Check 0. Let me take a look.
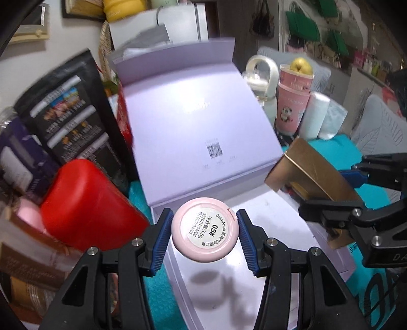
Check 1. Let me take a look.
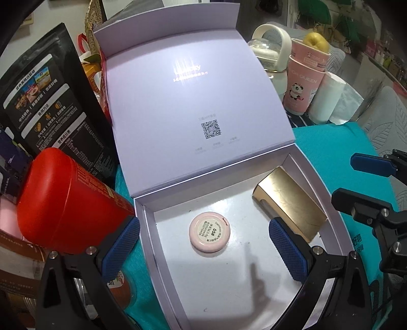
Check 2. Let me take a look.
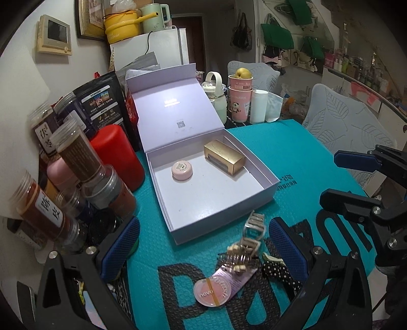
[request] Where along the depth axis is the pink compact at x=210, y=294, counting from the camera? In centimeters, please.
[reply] Approximately 17.5 cm.
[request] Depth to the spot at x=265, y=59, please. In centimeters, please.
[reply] Approximately 146.5 cm.
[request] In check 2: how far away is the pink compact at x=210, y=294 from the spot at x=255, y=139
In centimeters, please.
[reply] Approximately 43.0 cm.
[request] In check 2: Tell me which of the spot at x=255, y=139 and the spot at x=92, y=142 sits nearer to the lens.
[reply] The spot at x=92, y=142.
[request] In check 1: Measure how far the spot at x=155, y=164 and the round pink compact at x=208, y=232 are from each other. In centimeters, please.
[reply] Approximately 9.7 cm.
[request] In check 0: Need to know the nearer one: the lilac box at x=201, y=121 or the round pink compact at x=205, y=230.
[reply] The round pink compact.
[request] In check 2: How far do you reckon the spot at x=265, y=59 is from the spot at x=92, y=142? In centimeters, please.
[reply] Approximately 206.4 cm.
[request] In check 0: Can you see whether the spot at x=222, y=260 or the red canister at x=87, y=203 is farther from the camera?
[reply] The spot at x=222, y=260.
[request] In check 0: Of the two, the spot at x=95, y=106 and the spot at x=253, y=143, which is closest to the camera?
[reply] The spot at x=95, y=106.
